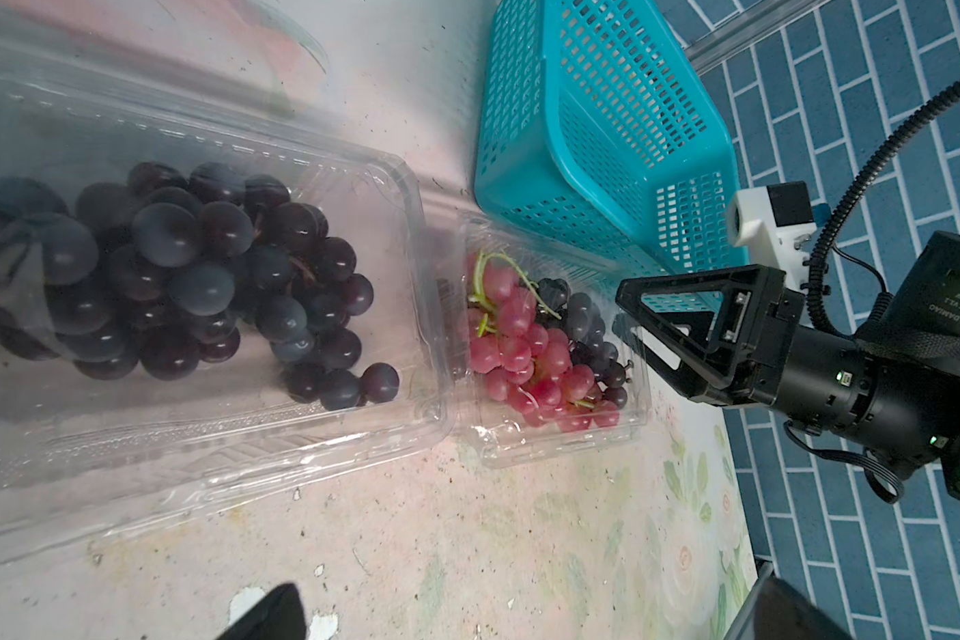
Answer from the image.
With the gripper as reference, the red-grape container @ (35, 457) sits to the left.
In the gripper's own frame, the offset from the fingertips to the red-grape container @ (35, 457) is 6.8 inches left, 0.9 inches down and 2.4 inches forward.
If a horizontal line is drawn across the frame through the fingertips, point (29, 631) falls below it.
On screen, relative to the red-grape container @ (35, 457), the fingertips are lower.
